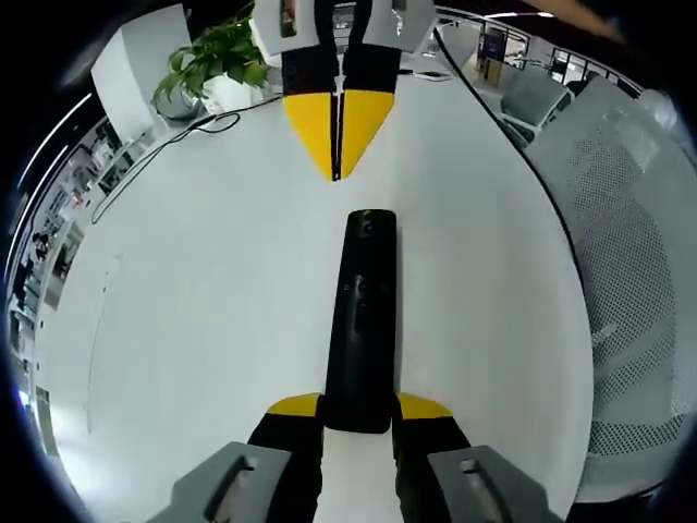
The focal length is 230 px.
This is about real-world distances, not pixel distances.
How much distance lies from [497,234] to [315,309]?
16.1 centimetres

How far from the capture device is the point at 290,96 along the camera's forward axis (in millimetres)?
68

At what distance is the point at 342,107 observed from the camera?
7.6 cm

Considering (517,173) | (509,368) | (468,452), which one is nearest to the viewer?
(468,452)

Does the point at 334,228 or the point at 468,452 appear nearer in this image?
the point at 468,452

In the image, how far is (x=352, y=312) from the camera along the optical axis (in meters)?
0.13

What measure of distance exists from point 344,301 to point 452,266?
8.4cm

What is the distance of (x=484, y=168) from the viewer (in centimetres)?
21.7

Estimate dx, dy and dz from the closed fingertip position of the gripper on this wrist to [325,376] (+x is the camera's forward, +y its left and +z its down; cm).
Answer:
(0.8, 1.9, 1.1)

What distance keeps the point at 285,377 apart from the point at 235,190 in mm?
214

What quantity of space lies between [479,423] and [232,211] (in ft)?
0.92

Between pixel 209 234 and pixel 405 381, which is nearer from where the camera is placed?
pixel 405 381

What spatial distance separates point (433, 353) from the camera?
0.13 metres

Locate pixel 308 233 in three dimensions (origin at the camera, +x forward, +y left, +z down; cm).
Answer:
(18.5, 4.3, -3.6)

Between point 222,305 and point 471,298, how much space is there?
0.19 m

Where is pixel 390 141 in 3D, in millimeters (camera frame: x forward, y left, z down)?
(247, -37, -167)

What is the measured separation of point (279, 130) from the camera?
294mm

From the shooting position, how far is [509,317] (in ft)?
0.46

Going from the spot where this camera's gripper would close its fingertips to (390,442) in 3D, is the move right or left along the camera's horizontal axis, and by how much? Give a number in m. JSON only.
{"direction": "right", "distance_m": 0.020}

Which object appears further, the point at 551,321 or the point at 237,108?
the point at 237,108

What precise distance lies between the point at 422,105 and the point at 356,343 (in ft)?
1.32

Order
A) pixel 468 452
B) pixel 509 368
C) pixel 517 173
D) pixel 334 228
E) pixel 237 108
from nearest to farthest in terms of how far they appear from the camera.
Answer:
pixel 468 452
pixel 509 368
pixel 334 228
pixel 517 173
pixel 237 108

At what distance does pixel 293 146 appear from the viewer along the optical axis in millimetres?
259

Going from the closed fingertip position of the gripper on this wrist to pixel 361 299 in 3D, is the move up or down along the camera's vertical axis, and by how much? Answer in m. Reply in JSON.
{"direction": "up", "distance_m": 0.037}

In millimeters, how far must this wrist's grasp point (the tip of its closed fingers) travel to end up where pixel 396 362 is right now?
27

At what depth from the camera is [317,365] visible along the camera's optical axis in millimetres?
136

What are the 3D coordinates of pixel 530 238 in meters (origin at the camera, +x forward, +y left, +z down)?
(0.169, -0.158, -0.036)
